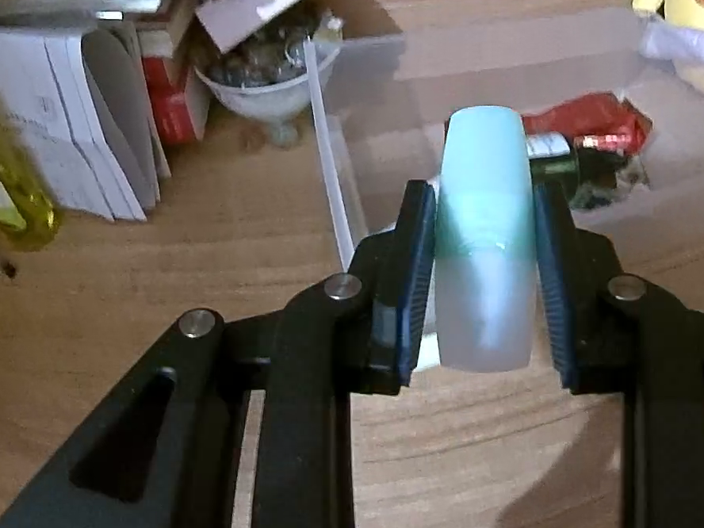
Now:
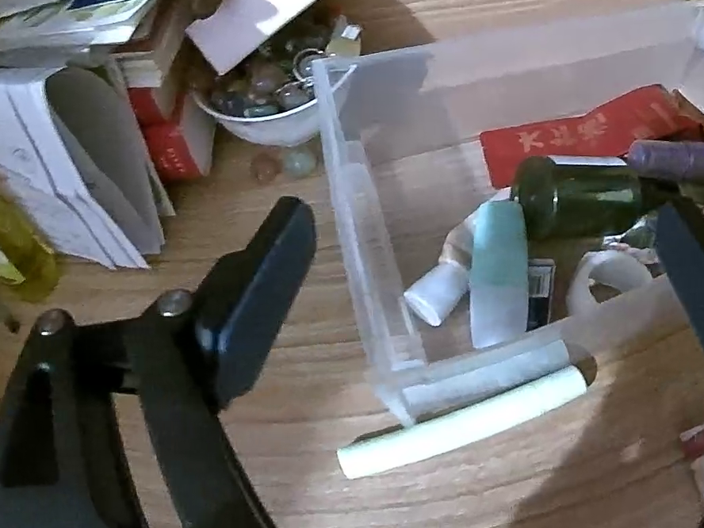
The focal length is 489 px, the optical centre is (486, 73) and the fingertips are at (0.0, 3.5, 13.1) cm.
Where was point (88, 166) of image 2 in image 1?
[107, 120]
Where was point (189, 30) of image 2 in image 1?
[197, 11]
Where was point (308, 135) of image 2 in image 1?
[295, 110]
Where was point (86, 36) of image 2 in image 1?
[118, 4]
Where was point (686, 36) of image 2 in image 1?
[631, 45]
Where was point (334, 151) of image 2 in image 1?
[322, 121]
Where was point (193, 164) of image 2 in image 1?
[191, 129]
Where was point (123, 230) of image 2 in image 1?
[129, 182]
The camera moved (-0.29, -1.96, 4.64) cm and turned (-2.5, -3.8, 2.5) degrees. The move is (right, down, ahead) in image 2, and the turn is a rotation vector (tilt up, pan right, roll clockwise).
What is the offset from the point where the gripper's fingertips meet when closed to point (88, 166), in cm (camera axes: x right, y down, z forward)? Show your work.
Same point in image 1: (107, 120)
Lens distortion: too large to triangulate
Depth ≈ 16.1 cm
Right of the camera ≈ -17.7 cm
Down from the camera ≈ 4.2 cm
Offset = (right, down, depth) - fingertips = (-17.7, 4.2, 16.1) - (0.0, 3.5, 13.1) = (-17.7, 0.7, 3.0) cm
Between the fingers? no
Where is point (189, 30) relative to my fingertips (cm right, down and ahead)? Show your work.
Same point in image 1: (197, 11)
Lens distortion: significant, but it mostly cancels in the depth
Corrected for the turn = (197, 11) rotated by (2.5, 3.8, -2.5) degrees = (235, 3)
Disparity in x = 235 - 189 = 46 px
Pixels from centre = 235 - 486 = -251 px
Depth = (focal length × move right - pixels from centre × move ahead) / disparity = (489 × (-0.29) - (-251) × 4.64) / 46 = (-141.81 - (-1164.64)) / 46 = 1022.83 / 46 = 22.2 cm
Right of the camera ≈ -15.6 cm
Down from the camera ≈ -2.2 cm
Offset = (right, down, depth) - fingertips = (-15.6, -2.2, 22.2) - (0.0, 3.5, 13.1) = (-15.6, -5.7, 9.1) cm
Between the fingers? no
